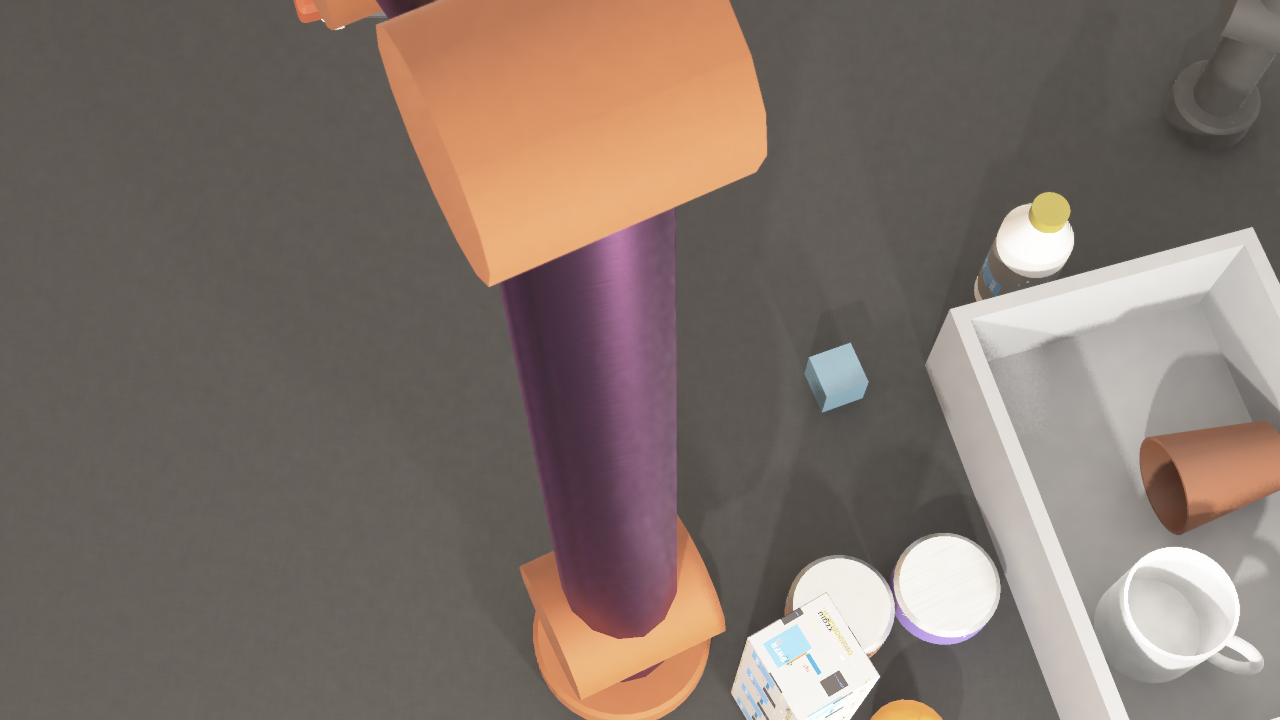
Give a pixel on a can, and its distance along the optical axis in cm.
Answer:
[944, 588], 134.2 cm

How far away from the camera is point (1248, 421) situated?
143.1cm

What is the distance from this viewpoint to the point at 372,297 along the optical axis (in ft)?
4.822

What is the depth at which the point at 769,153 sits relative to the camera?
152.5cm

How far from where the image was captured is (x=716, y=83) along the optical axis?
0.614 m

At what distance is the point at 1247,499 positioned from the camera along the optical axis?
134.9 cm

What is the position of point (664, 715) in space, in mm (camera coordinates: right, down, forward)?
(19, 279, 1333)

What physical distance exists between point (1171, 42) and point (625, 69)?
3.624 ft

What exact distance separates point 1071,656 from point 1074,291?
0.944ft

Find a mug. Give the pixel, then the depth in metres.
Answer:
[1171, 618], 1.363 metres

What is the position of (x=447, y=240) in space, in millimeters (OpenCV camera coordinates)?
(-169, -105, 1491)

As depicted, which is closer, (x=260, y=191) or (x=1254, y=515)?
(x=1254, y=515)

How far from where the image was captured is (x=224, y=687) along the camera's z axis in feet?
4.408

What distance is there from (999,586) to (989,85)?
48.0cm

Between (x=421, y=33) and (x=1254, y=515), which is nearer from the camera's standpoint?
(x=421, y=33)

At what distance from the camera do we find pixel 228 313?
1.463 metres

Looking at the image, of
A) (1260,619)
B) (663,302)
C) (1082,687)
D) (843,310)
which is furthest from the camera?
(843,310)

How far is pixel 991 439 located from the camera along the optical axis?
1322 millimetres

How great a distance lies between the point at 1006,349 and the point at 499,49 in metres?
0.913
